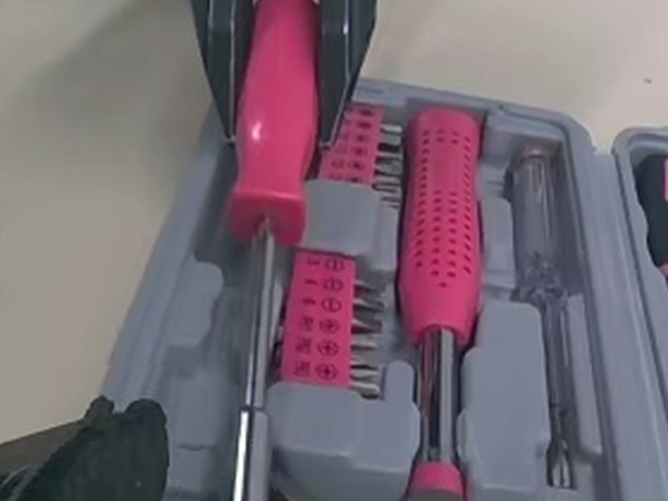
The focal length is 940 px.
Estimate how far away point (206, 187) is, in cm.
24.0
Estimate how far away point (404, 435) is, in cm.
20.0
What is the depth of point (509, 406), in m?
0.213
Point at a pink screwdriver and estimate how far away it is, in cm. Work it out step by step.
Position in the image: (437, 280)
Edge pixels: (400, 300), (479, 304)
Span in pixels = √((479 - 400)² + (304 - 300)²) = 79 px
Physical span ≈ 2.0 cm
Distance from the camera = focal length × physical span / span in pixels = 940 × 2.0 / 79 = 23.8 cm
